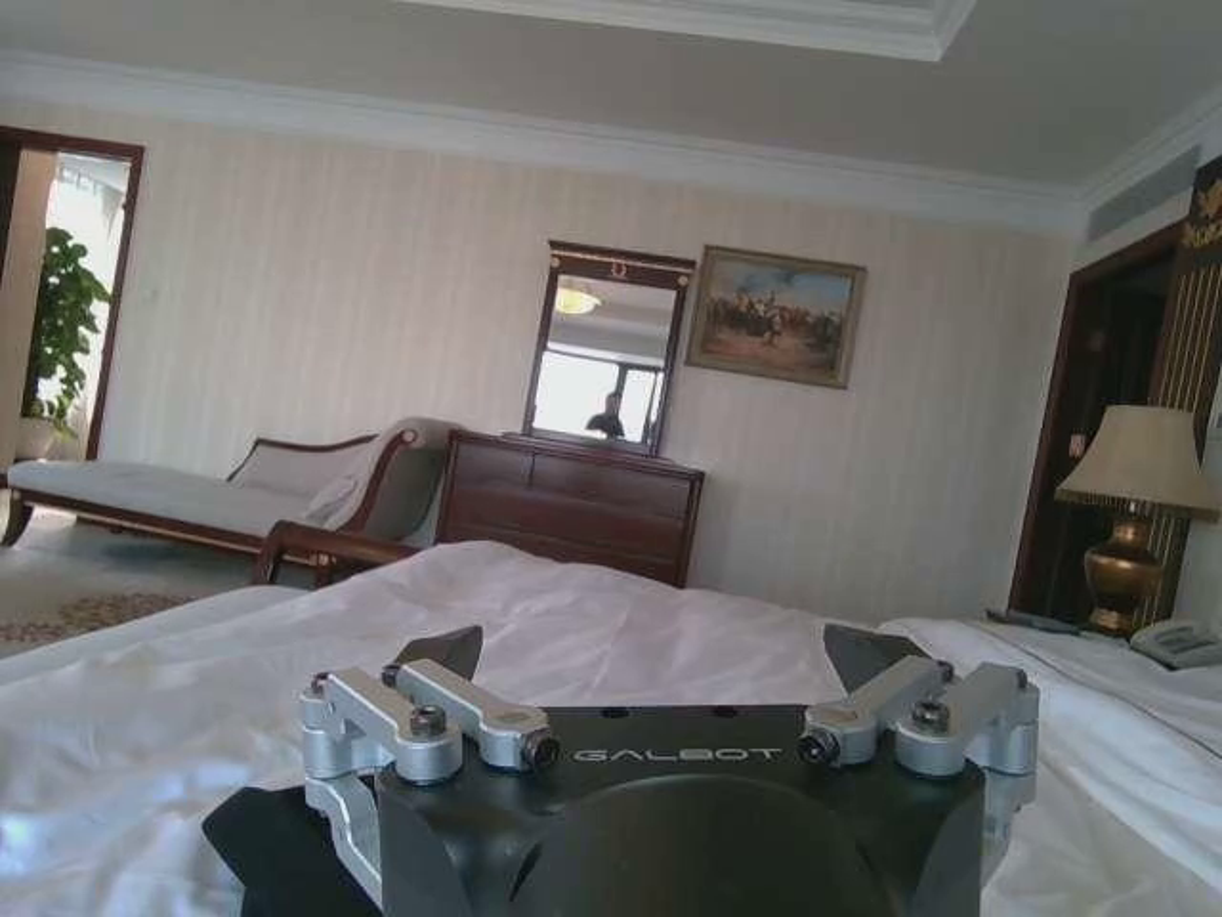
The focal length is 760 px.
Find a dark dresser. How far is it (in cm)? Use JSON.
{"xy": [587, 505], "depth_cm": 331.0}
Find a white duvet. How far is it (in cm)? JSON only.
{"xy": [128, 740], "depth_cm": 60.2}
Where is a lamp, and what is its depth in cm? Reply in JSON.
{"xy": [1138, 469], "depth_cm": 223.7}
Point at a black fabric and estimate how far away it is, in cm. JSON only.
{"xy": [270, 835], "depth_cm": 43.6}
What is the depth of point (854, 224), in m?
3.628
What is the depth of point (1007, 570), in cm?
356.6
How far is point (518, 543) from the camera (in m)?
3.332
